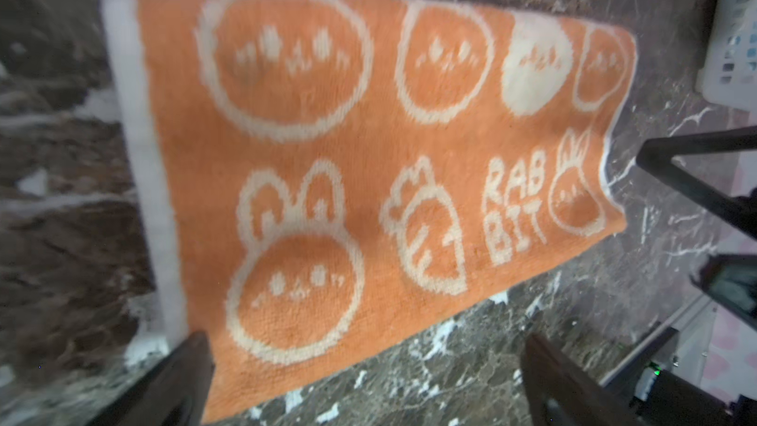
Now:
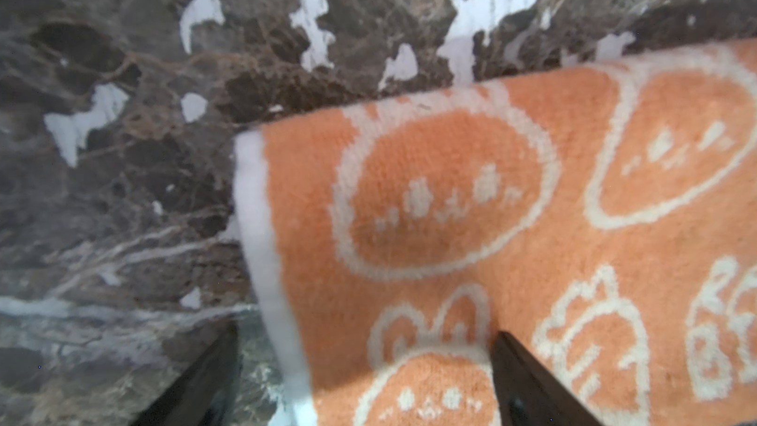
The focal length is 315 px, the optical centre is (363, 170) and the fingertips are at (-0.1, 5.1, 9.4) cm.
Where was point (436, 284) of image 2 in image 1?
[296, 151]
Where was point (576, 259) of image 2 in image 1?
[402, 146]
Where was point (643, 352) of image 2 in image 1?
[458, 232]
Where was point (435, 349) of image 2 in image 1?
[301, 226]
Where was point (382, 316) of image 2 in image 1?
[249, 181]
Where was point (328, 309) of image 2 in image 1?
[195, 149]
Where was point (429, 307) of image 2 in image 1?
[292, 178]
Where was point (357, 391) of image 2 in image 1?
[229, 270]
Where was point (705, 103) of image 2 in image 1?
[457, 26]
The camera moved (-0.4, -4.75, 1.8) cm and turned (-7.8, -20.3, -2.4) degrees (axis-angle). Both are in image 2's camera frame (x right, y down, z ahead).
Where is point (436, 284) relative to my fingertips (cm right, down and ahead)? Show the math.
Match in image 1: (296, 151)
Lens distortion: small
Without the rotation = (296, 151) rotated by (7.8, 20.3, 2.4) degrees = (411, 107)
Parallax in y = 107 - 284 = -177 px
Pixels from centre = 107 - 170 = -63 px
Depth = (focal length × move down - pixels from centre × move ahead) / parallax = (315 × (-4.75) - (-63) × 1.8) / (-177) = (-1496.25 - (-113.4)) / (-177) = -1382.85 / (-177) = 7.8 cm
Right of the camera ≈ 1.8 cm
Down from the camera ≈ 2.6 cm
Offset = (right, down, depth) - fingertips = (1.8, 2.6, 7.8) - (-0.1, 5.1, 9.4) = (1.9, -2.5, -1.6) cm
Between the fingers? no
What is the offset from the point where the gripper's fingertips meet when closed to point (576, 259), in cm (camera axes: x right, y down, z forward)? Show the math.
Match in image 1: (402, 146)
Lens distortion: small
Without the rotation = (402, 146) rotated by (7.8, 20.3, 2.4) degrees = (531, 101)
Parallax in y = 101 - 259 = -158 px
Pixels from centre = 101 - 170 = -69 px
Depth = (focal length × move down - pixels from centre × move ahead) / parallax = (315 × (-4.75) - (-69) × 1.8) / (-158) = (-1496.25 - (-124.2)) / (-158) = -1372.05 / (-158) = 8.7 cm
Right of the camera ≈ 5.9 cm
Down from the camera ≈ 2.3 cm
Offset = (right, down, depth) - fingertips = (5.9, 2.3, 8.7) - (-0.1, 5.1, 9.4) = (6.0, -2.8, -0.7) cm
Between the fingers? no
